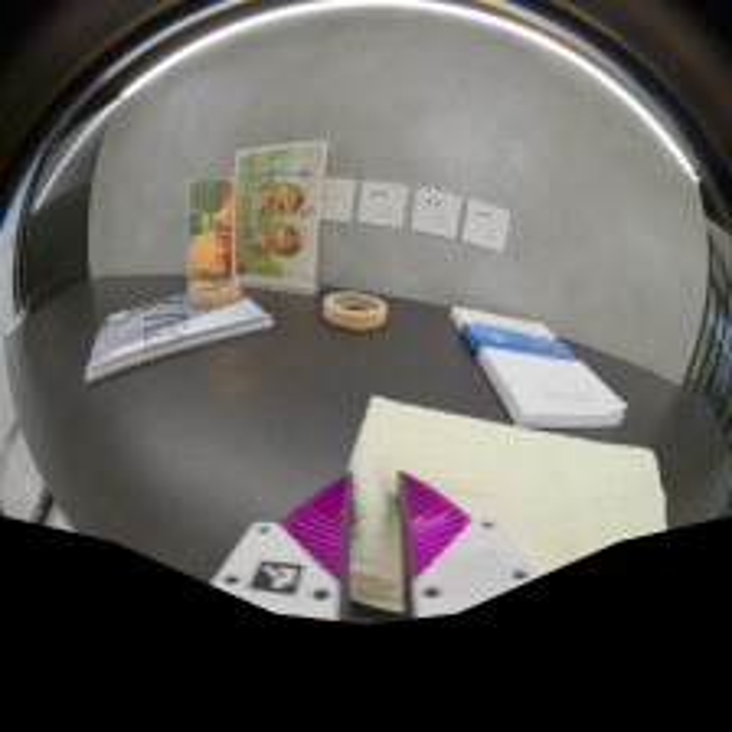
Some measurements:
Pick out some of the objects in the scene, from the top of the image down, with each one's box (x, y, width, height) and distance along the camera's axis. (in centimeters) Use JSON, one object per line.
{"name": "white wall socket", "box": [320, 180, 36, 42], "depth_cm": 49.0}
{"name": "white wall socket", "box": [359, 183, 49, 46], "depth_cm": 48.9}
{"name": "white wall socket", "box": [412, 190, 49, 49], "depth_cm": 47.9}
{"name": "white wall socket", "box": [461, 199, 49, 53], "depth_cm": 47.3}
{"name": "beige tape roll", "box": [186, 281, 56, 26], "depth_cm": 44.6}
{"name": "beige tape roll", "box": [324, 291, 65, 39], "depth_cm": 47.2}
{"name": "white and blue book", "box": [85, 294, 189, 88], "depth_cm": 32.0}
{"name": "white and blue book", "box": [451, 307, 176, 121], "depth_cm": 33.0}

